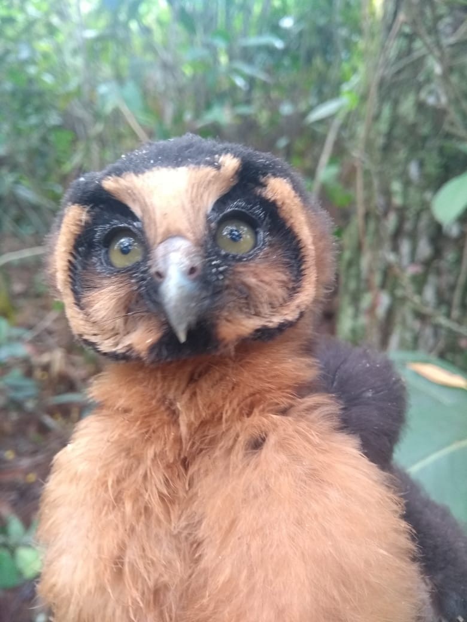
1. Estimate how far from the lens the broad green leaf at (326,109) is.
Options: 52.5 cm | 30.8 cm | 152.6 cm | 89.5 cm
89.5 cm
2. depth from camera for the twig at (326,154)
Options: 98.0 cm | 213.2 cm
98.0 cm
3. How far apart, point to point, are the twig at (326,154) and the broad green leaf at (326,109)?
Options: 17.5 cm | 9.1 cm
9.1 cm
